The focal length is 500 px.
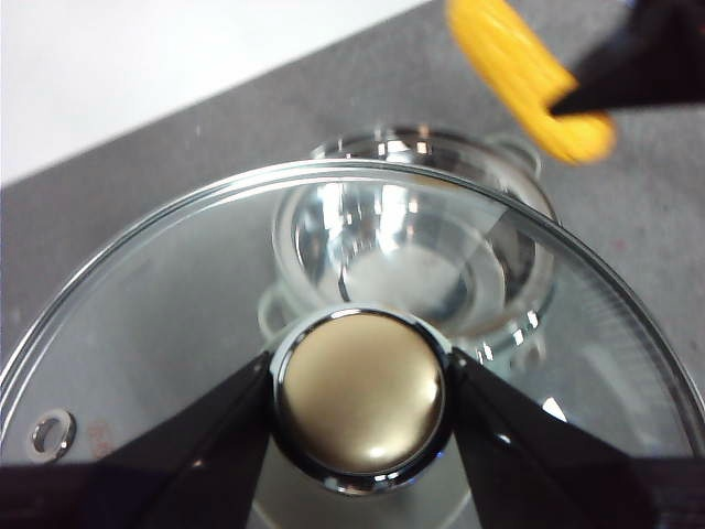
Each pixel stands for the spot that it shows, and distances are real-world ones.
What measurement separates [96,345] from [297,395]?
126mm

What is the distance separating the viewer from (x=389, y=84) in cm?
74.4

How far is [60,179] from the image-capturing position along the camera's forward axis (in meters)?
0.637

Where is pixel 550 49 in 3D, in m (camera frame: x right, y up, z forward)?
(0.301, 0.344, 0.799)

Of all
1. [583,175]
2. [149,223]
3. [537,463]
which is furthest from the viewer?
[583,175]

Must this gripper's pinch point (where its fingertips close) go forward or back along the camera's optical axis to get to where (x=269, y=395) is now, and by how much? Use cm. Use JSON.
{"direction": "back", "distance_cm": 1.8}

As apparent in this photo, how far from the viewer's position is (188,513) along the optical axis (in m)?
0.077

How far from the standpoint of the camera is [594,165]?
64.6 centimetres

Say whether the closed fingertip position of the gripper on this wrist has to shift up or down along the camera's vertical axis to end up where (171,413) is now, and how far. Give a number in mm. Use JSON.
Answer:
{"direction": "down", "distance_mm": 38}

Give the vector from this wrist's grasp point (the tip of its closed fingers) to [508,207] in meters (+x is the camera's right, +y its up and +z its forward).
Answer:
(0.063, 0.051, 0.080)

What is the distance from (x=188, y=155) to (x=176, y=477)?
64.5cm

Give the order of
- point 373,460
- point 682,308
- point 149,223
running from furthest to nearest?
point 682,308, point 149,223, point 373,460

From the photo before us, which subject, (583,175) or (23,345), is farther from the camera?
(583,175)

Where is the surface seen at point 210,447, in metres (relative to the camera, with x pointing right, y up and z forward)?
(-0.025, -0.031, 0.084)

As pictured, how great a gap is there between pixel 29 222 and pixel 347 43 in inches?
20.74

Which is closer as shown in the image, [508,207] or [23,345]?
[23,345]

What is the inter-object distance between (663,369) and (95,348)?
0.215m

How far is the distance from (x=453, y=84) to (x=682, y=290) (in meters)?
0.415

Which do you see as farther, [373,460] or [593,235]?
[593,235]

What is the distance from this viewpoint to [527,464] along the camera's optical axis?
80 millimetres

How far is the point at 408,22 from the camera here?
2.767 feet

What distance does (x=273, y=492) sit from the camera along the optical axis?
0.130 meters

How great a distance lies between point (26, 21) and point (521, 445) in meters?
0.647

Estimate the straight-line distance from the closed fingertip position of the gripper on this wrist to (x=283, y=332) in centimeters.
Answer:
9.2

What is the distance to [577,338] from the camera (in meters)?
0.216

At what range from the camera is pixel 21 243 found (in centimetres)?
57.7

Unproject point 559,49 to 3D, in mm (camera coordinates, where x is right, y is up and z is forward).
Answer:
(313, 342, 795)
